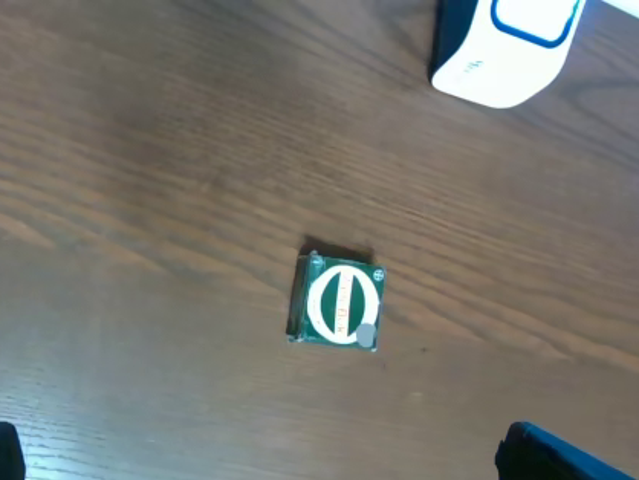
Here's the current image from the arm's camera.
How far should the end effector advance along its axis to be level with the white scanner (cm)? About 33 centimetres.
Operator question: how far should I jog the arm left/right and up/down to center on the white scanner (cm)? Right 18 centimetres, up 7 centimetres.
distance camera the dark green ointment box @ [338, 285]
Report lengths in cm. About 36 centimetres.
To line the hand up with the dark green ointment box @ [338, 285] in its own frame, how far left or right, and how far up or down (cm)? Right 6 centimetres, down 9 centimetres.
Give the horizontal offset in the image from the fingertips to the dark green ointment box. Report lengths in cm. Right 6 centimetres.
